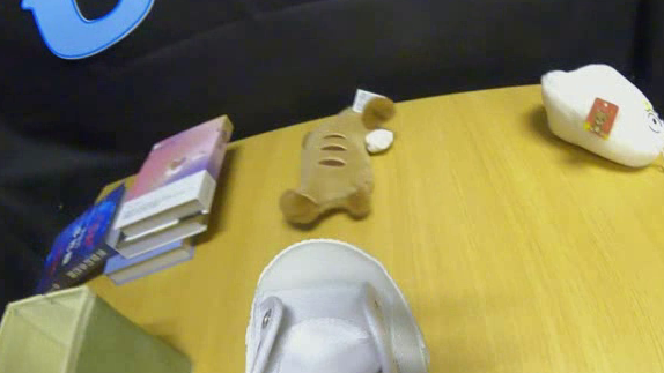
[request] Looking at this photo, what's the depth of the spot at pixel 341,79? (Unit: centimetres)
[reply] About 71.0 centimetres
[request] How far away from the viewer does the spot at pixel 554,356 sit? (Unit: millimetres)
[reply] About 255 millimetres
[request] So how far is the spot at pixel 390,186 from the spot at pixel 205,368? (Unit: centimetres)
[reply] About 35.2 centimetres
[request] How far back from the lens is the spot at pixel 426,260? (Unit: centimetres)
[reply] About 39.0 centimetres
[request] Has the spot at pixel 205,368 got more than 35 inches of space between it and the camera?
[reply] Nope
